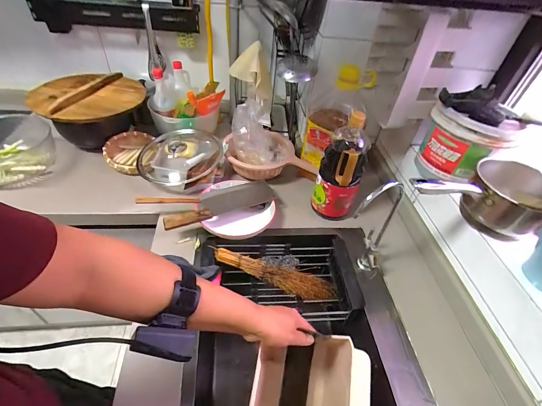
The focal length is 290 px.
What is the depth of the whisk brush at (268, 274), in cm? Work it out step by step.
Opposite edges: (214, 252), (334, 297)
Physical size across the view: about 31.4 cm
Apparent size = sqrt((334 - 214)^2 + (297 - 252)^2) = 128 px
Distance from the camera = focal length * physical size / apparent size = 290 * 31.4 / 128 = 71.1 cm
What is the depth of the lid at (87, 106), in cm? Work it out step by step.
Opposite edges: (25, 103), (146, 90)
Physical size across the view: about 35.9 cm
Apparent size = sqrt((146 - 25)^2 + (103 - 90)^2) = 122 px
Distance from the camera = focal length * physical size / apparent size = 290 * 35.9 / 122 = 85.3 cm
